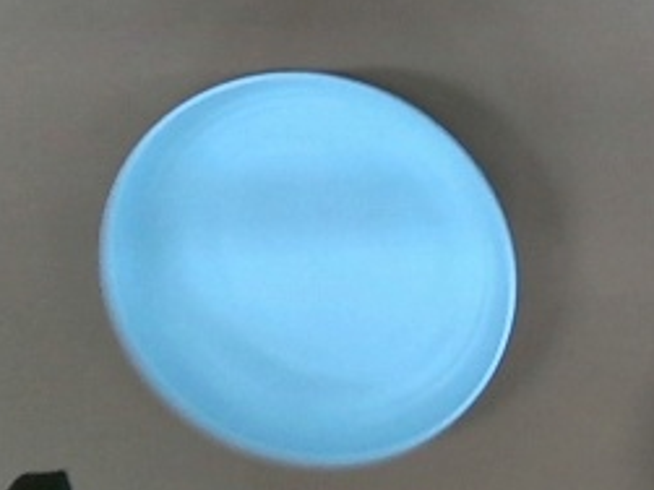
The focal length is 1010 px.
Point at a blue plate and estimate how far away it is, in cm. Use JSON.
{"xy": [308, 251], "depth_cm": 49.3}
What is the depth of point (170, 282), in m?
0.497
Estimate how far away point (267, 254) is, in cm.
49.5
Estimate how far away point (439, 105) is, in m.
0.473
